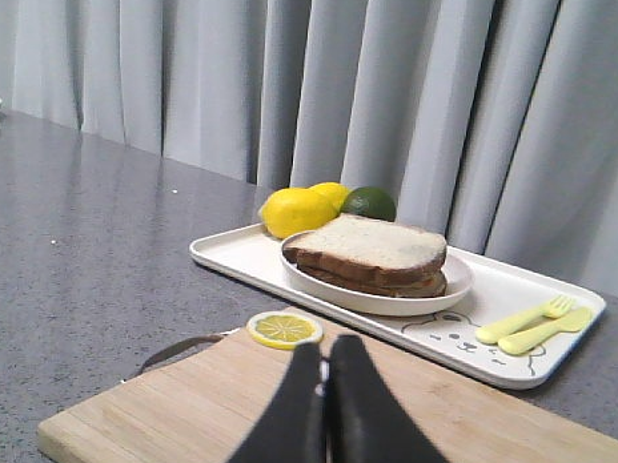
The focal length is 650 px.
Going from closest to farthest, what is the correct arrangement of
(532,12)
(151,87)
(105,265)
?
1. (105,265)
2. (532,12)
3. (151,87)

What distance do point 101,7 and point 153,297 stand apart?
74.0 cm

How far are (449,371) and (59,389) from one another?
10.56 inches

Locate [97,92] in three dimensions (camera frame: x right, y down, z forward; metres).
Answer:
(-0.383, -0.253, 1.197)

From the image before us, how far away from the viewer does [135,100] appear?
3.763 ft

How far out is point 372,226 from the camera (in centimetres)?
67.3

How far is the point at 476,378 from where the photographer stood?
0.513 metres

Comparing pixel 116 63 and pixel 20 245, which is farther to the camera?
pixel 116 63

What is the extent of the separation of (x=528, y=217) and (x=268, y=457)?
2.519ft

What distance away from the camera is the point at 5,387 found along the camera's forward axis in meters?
0.429

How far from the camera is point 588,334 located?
620mm

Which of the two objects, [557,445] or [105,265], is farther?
[105,265]

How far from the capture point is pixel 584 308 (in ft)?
2.153

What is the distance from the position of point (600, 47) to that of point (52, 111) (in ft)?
3.340

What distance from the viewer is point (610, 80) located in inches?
29.19

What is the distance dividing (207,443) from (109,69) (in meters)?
0.945

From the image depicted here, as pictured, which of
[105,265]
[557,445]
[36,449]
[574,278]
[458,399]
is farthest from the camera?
[574,278]

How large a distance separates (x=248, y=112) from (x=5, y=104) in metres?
0.671

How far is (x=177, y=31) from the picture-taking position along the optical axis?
109.7 centimetres

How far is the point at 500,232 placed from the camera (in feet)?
2.668

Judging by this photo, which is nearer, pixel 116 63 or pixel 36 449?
pixel 36 449

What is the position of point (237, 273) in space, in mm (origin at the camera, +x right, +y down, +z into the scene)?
(-69, 40, 635)

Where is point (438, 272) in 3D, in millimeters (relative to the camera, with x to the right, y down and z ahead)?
(124, 39, 625)
